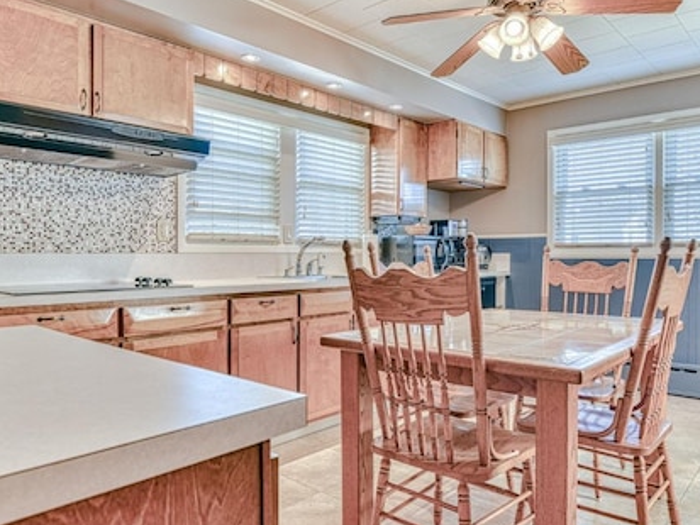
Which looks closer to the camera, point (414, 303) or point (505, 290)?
point (414, 303)

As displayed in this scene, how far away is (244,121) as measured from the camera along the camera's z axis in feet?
12.9

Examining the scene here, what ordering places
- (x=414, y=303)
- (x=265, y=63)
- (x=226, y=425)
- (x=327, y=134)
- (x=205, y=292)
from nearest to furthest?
1. (x=226, y=425)
2. (x=414, y=303)
3. (x=205, y=292)
4. (x=265, y=63)
5. (x=327, y=134)

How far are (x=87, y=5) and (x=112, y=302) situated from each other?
142 cm

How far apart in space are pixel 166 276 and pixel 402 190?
2201 mm

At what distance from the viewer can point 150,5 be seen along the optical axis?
8.93 feet

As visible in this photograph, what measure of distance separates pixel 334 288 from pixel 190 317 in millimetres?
1073

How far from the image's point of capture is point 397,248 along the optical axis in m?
4.59

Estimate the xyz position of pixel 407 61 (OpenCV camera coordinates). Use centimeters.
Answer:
(43, -151, 423)

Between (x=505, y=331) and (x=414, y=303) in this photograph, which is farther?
(x=505, y=331)

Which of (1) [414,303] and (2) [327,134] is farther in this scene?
(2) [327,134]

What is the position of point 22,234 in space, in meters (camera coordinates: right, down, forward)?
(-1.69, -0.14, 2.88)

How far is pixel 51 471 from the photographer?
526 millimetres

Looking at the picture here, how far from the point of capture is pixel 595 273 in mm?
2961

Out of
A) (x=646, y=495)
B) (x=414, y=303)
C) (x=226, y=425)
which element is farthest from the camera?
(x=646, y=495)

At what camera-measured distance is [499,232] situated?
554 centimetres

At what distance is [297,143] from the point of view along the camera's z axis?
428cm

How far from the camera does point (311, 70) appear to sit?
360 centimetres

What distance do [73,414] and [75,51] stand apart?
2540 millimetres

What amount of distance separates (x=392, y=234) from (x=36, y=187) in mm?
2746

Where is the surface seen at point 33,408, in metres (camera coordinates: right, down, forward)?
(-0.40, 0.18, 0.70)

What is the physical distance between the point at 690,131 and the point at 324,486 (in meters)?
4.01

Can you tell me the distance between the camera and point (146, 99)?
9.69 ft
